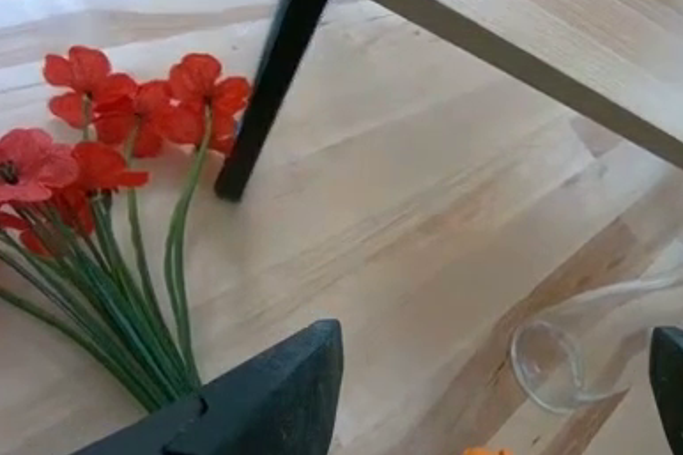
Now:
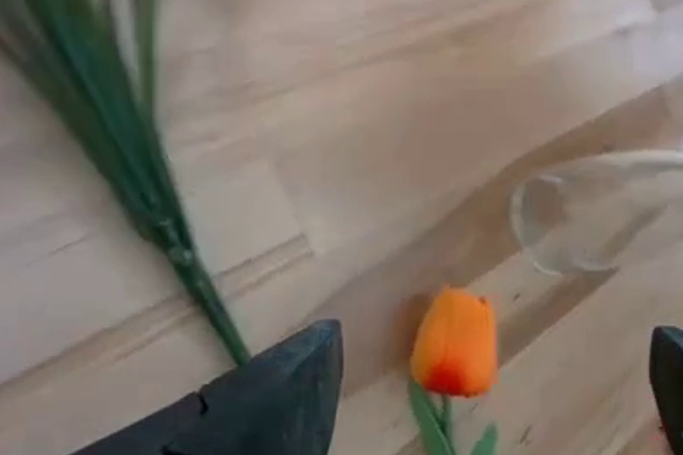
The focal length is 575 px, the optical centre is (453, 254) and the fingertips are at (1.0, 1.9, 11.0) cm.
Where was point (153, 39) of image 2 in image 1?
[182, 295]
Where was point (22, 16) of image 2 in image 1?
[83, 305]
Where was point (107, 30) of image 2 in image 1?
[148, 298]
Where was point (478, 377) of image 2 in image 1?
out of view
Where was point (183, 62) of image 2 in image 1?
[207, 308]
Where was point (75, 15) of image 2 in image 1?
[123, 292]
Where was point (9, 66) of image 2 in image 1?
[77, 349]
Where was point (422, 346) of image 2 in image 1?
out of view
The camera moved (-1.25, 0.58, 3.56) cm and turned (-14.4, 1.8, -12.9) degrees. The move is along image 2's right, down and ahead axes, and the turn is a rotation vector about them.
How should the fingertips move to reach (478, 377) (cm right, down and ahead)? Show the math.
Same point in image 1: out of view, so can't triangulate
Depth ≈ 23.7 cm
Right of the camera = (x − centre x) × depth / focal length = (478 − 453) × 23.7 / 575 = 1.0 cm
Down from the camera = (y − centre y) × depth / focal length = (377 − 254) × 23.7 / 575 = 5.1 cm
From the fingertips = (right, down, depth) − fingertips = (1.0, 5.1, 23.7) − (1.0, 1.9, 11.0) = (0.0, 3.2, 12.7) cm
If I closed now, would that point be between the fingertips? no
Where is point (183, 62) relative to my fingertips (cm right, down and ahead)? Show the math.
Same point in image 1: (207, 308)
Lens distortion: small
Corrected for the turn = (207, 308) rotated by (14.4, -1.8, 12.9) degrees = (191, 103)
Shift in y = 103 − 62 = 41 px
Pixels from centre = 103 − 254 = -151 px
Depth = (focal length × move down − pixels from centre × move ahead) / shift = (575 × 0.58 − (-151) × 3.56) / 41 = (333.5 − (-537.56)) / 41 = 871.06 / 41 = 21.2 cm
Right of the camera = (x − centre x) × depth / focal length = (183 − 453) × 21.2 / 575 = -10.0 cm
Down from the camera = (y − centre y) × depth / focal length = (62 − 254) × 21.2 / 575 = -7.1 cm
From the fingertips = (right, down, depth) − fingertips = (-10.0, -7.1, 21.2) − (1.0, 1.9, 11.0) = (-11.0, -9.0, 10.2) cm
If I closed now, would that point be between the fingertips? no
